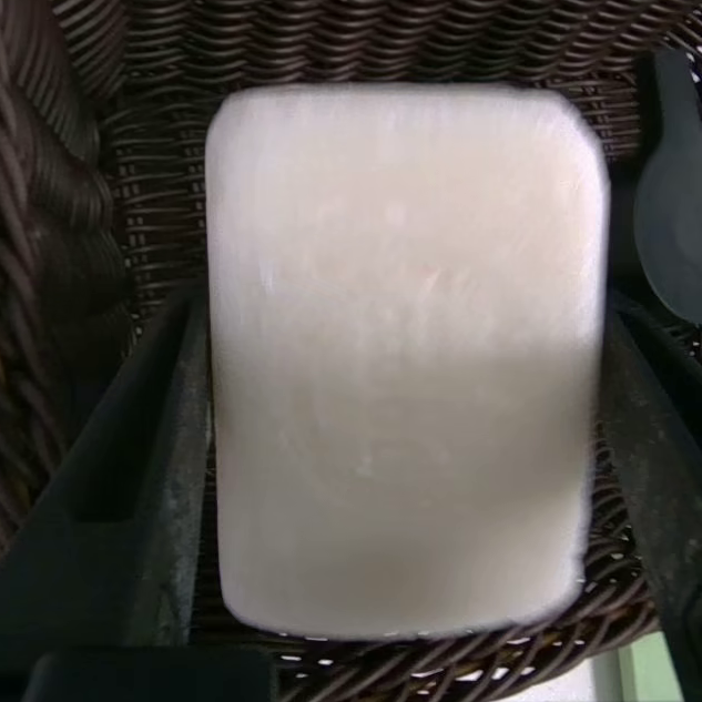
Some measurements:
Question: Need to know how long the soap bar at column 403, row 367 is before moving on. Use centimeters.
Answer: It measures roughly 11.2 cm.

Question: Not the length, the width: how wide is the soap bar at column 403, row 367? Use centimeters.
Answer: It measures about 7.9 cm.

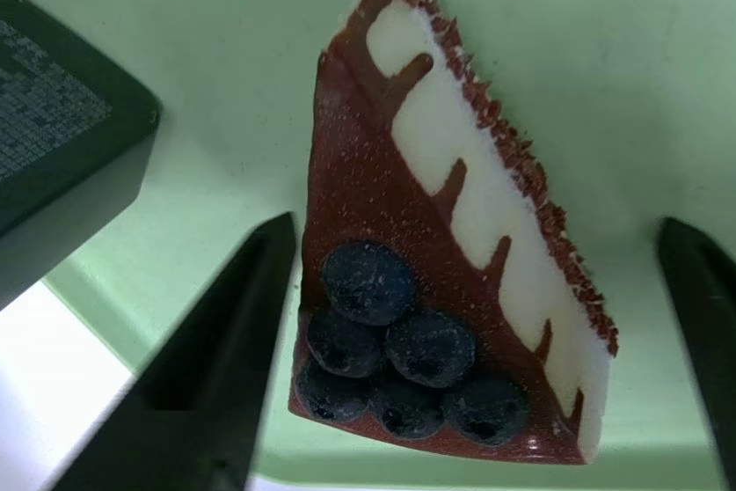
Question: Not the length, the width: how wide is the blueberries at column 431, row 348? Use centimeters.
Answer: It measures about 1.5 cm.

